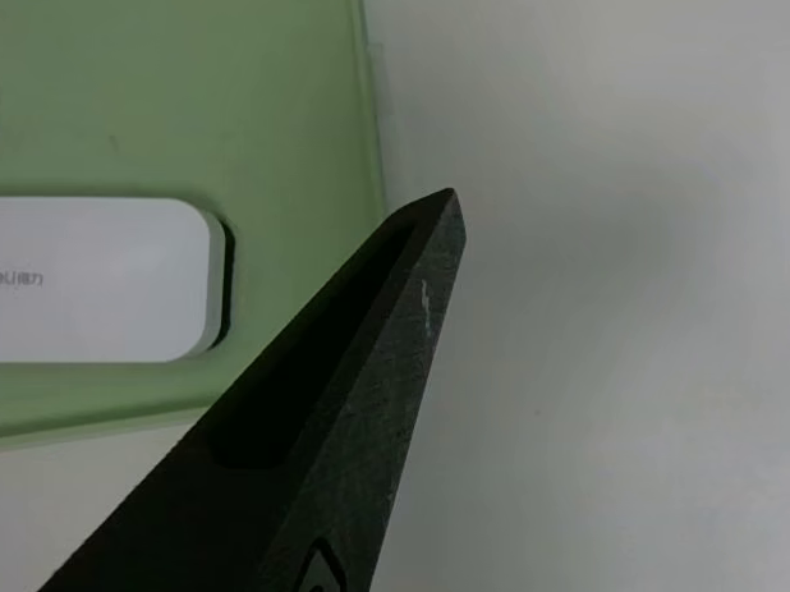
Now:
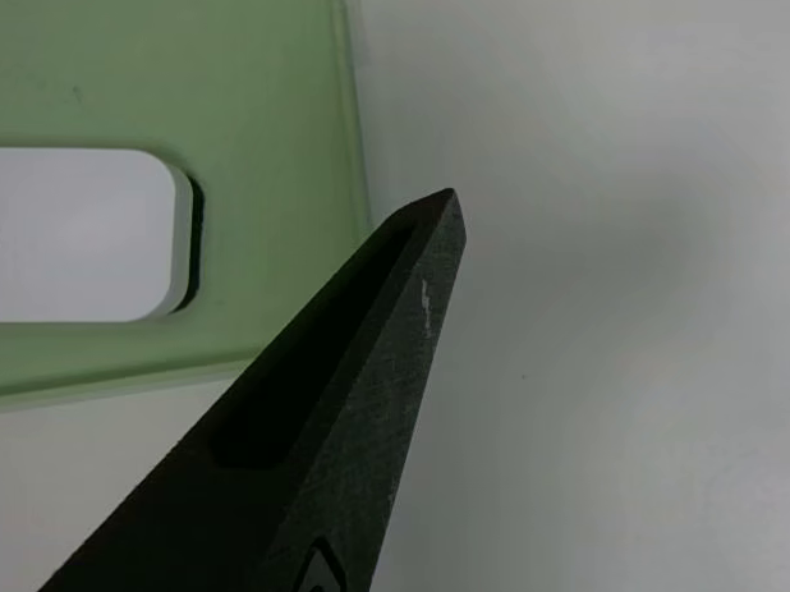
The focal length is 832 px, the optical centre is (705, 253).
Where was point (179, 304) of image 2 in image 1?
[212, 344]
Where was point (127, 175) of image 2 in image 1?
[163, 222]
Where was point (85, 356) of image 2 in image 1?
[121, 392]
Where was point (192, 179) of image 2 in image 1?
[225, 225]
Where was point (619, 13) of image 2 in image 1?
[629, 60]
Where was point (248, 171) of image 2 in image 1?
[276, 215]
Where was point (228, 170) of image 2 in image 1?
[257, 214]
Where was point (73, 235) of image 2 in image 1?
[113, 280]
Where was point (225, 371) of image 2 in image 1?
hidden
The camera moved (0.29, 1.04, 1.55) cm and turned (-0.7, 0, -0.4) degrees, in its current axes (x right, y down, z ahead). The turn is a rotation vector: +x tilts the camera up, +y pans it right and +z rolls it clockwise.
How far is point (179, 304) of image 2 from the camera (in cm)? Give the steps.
Same point in image 1: (212, 344)
Lens distortion: small
Corrected for the turn = (212, 344) rotated by (0.7, 0, 0.4) degrees = (212, 330)
Disparity in x = 212 - 179 = 33 px
Pixels from centre = 212 - 705 = -493 px
Depth = (focal length * move right - pixels from centre * move ahead) / disparity = (832 * 0.29 - (-493) * 1.55) / 33 = (241.28 - (-764.15)) / 33 = 1005.43 / 33 = 30.5 cm
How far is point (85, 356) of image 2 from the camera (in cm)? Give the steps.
Same point in image 1: (121, 392)
Lens distortion: too large to triangulate
Depth: about 31.1 cm
